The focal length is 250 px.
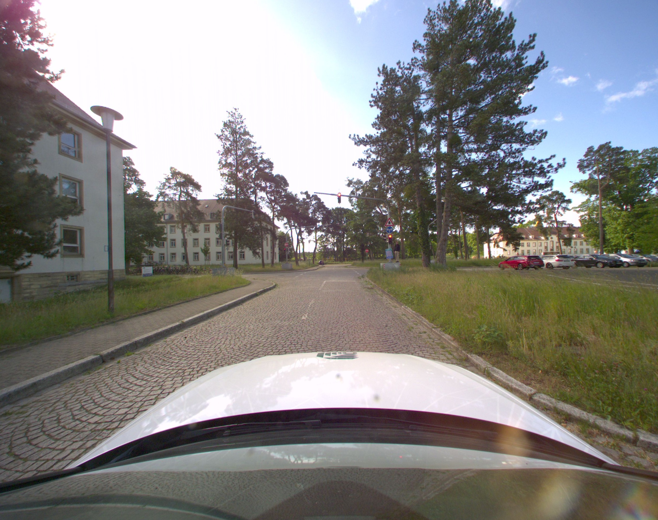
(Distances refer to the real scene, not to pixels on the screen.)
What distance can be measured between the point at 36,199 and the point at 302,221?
3520 centimetres

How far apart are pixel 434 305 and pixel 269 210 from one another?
3592 centimetres

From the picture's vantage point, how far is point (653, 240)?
2359 cm

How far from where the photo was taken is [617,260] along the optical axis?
2353 centimetres

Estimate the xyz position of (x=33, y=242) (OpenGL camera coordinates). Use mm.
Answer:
(-11279, 613, -9252)

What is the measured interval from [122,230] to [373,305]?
24.3 meters

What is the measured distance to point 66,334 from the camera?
5.04m

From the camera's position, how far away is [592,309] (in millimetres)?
4534

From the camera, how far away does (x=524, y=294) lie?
6.28m

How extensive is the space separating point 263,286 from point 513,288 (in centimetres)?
1257

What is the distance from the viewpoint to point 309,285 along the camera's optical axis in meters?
15.2

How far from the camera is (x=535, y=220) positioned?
78.2m

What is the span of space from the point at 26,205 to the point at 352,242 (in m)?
44.8

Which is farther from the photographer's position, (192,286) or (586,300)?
(192,286)

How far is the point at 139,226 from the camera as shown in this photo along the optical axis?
31.2 metres

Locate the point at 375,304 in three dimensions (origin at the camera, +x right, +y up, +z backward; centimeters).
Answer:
(145, -158, -852)

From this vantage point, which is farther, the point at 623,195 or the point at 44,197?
the point at 623,195

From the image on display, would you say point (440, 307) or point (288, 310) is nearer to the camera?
point (440, 307)

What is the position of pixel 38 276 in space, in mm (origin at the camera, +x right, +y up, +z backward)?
(-18601, -1133, -15497)

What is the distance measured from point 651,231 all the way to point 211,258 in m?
71.0

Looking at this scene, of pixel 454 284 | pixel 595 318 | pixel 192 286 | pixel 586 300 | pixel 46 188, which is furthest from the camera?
pixel 192 286

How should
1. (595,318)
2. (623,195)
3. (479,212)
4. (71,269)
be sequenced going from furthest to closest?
(623,195) > (479,212) > (71,269) > (595,318)

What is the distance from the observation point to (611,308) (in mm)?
4444
